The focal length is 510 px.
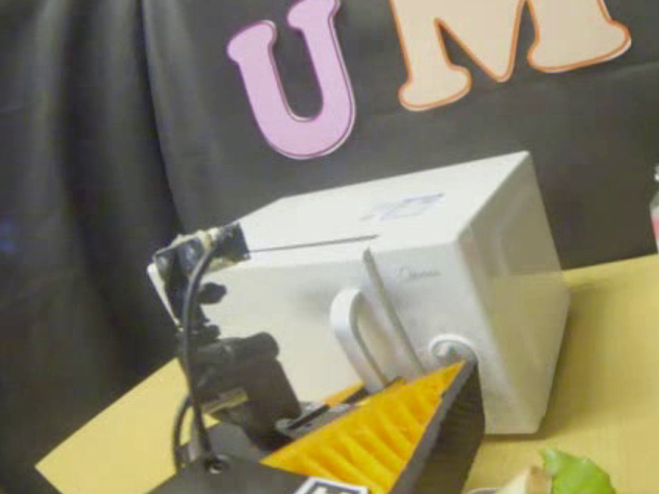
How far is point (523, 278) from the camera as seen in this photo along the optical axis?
17.77 inches

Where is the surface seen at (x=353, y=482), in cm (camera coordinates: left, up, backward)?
(0.2, -5.7, -9.9)

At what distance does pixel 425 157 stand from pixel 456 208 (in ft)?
1.207

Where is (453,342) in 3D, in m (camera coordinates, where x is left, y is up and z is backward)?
(-0.096, -0.090, -0.398)

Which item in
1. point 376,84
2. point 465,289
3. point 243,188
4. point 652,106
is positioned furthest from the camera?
point 243,188

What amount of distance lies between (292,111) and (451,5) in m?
0.355

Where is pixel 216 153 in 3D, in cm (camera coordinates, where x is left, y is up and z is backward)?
(25.1, 20.2, -103.2)

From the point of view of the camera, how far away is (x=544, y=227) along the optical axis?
55.6 centimetres

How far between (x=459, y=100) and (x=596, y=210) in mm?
279

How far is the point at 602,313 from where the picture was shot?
563 mm

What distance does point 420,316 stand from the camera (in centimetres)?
40.5

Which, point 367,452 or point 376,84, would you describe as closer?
point 367,452

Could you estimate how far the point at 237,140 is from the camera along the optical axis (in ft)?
3.223

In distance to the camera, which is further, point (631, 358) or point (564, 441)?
point (631, 358)

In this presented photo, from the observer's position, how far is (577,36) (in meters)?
0.546

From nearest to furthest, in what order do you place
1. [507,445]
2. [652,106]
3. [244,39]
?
1. [507,445]
2. [652,106]
3. [244,39]

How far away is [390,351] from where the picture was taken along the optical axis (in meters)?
0.427

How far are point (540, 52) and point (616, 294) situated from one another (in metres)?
0.403

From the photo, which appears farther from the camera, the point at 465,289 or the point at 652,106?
the point at 652,106

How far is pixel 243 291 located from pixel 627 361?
0.411 metres

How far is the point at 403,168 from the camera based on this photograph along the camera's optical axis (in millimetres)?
787

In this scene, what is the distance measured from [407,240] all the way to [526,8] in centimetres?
45.4

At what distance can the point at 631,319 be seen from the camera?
518 mm
